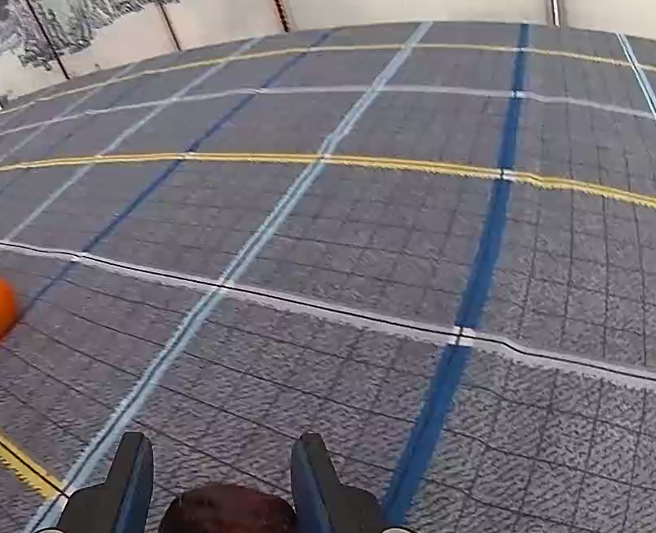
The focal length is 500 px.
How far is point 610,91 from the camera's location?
0.994 feet

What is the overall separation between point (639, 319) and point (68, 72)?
1.690 metres

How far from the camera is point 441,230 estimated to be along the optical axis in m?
0.216

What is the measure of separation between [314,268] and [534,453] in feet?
0.388

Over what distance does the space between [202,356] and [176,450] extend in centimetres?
4.2

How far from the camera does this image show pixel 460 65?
1.207 ft

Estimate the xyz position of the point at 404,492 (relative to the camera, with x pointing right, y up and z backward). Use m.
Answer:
(0.024, -0.062, -0.130)

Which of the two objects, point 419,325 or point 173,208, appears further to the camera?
point 173,208

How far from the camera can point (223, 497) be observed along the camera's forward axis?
0.330 feet

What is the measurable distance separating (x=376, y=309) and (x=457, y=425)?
0.058 meters

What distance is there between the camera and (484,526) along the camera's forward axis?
0.118 metres

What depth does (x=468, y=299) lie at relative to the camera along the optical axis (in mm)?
183

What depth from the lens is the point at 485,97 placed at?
1.039ft

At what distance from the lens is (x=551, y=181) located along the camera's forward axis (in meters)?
0.231

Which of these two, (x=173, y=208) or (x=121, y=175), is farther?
(x=121, y=175)

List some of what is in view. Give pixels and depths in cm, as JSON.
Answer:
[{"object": "dark brown wrinkly fruit", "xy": [231, 530], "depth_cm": 9.5}]

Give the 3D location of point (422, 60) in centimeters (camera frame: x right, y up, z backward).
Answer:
(8.6, 17.2, -38.9)

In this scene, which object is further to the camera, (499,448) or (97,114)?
(97,114)
